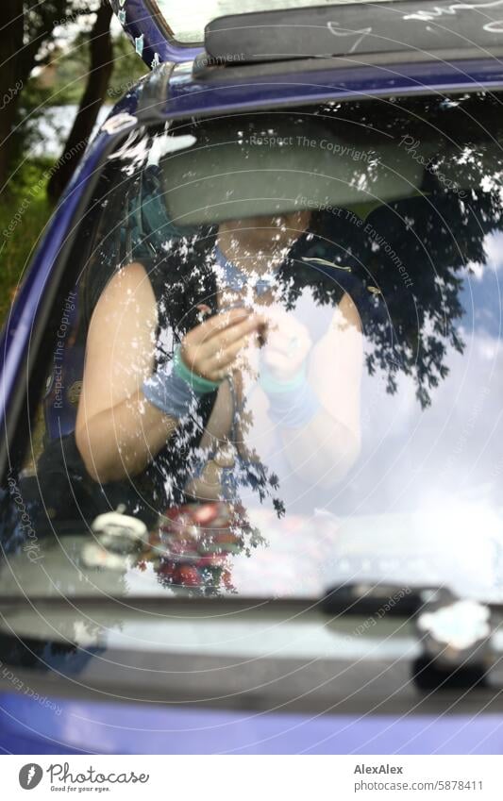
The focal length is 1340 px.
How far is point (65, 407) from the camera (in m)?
1.57
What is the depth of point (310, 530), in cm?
148.2
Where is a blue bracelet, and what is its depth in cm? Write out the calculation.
Position in the image: (176, 389)
Edge pixels: (142, 387), (216, 388)
Size in pixels = √((216 - 142)² + (388 - 387)²) = 74 px
Actual size ≈ 8.8 cm
Distance from the camera = focal length · actual size / size in pixels = 1340 · 8.8 / 74 = 159.4 cm
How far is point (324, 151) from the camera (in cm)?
165.1
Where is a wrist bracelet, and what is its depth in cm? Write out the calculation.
Position in the image: (192, 376)
Edge pixels: (173, 358), (211, 392)
Size in pixels = √((211 - 173)² + (392 - 358)²) = 51 px
Actual size ≈ 6.1 cm
Distance from the camera = focal length · actual size / size in pixels = 1340 · 6.1 / 51 = 160.3 cm
